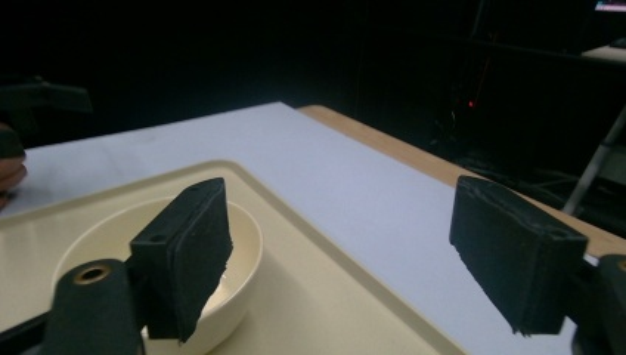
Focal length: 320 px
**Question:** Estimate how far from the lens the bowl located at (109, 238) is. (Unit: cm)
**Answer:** The distance from the camera to the bowl located at (109, 238) is 22.6 cm.

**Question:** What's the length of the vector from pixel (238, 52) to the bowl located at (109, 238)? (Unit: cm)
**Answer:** Going straight from pixel (238, 52) to the bowl located at (109, 238) covers 97.5 cm.

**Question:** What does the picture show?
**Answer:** A gripper's two dark jaws are open above a table with a white surface, where a cream bowl sits on a cream tray against a dark background.

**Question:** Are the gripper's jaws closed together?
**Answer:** No, they're open.

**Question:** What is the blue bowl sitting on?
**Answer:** The bowl is cream, not blue; it's on a tray.

